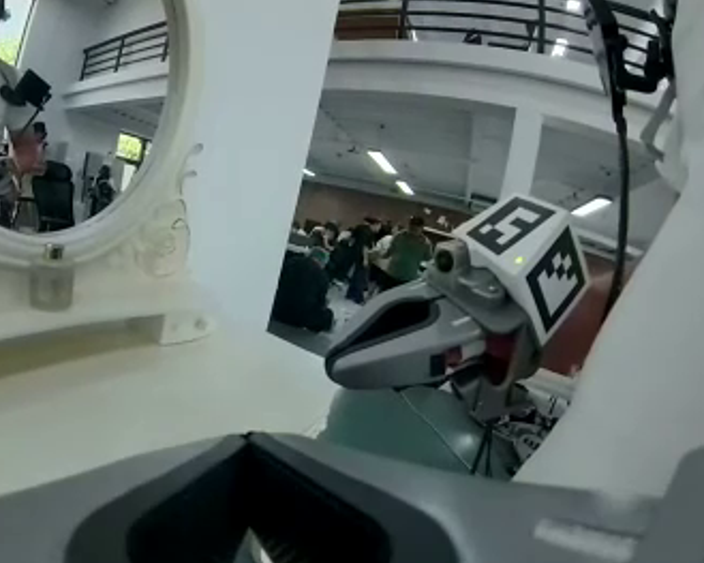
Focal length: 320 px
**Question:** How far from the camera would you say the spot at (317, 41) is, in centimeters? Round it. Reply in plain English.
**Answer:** I'd say 106 cm.

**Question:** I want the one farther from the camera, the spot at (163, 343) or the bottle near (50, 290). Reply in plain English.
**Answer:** Looks like the spot at (163, 343).

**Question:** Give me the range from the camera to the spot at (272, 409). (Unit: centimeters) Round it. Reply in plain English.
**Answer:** Approximately 52 cm.

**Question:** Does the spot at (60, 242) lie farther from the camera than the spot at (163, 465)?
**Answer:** yes

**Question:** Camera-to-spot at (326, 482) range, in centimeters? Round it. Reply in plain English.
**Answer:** The spot at (326, 482) sits about 8 cm away.

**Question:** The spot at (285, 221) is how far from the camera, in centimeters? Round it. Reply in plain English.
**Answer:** It's roughly 123 cm from the lens.

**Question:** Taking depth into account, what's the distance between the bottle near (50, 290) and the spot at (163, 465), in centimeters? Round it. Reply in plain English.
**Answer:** Best guess: 46 cm.

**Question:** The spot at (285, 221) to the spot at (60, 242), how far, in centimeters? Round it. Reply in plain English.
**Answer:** roughly 89 cm

